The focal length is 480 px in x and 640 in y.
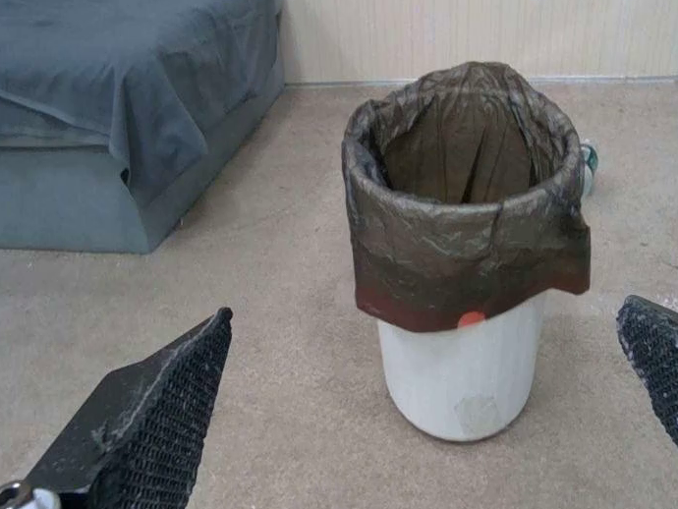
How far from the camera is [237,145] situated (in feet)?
4.195

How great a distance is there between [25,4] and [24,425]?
79.3cm

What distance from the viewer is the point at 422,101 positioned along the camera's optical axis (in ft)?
2.083

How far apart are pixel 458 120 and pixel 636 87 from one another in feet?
3.022

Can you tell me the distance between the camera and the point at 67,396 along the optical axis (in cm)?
72.4

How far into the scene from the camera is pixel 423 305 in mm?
483

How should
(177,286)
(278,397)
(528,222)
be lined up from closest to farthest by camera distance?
(528,222)
(278,397)
(177,286)

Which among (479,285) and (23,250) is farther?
(23,250)

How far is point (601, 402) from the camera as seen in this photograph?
556 millimetres

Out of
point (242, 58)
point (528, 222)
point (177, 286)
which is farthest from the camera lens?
point (242, 58)

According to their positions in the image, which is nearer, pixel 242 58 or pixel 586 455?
pixel 586 455

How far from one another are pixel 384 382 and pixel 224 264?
422 millimetres

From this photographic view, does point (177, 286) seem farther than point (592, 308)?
Yes

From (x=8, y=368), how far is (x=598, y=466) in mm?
858

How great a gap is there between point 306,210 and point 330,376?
432 mm

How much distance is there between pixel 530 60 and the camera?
138.7cm

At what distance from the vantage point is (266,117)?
4.698 ft

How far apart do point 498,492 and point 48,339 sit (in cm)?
73.7

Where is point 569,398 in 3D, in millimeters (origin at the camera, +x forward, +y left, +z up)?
(569, -289, -136)

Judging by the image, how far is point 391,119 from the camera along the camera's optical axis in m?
0.619

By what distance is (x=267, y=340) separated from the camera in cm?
74.9

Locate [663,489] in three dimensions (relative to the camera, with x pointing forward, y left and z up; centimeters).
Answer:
(46.5, -34.4, -18.7)

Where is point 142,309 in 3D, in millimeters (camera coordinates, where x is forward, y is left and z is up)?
(849, 331, -71)
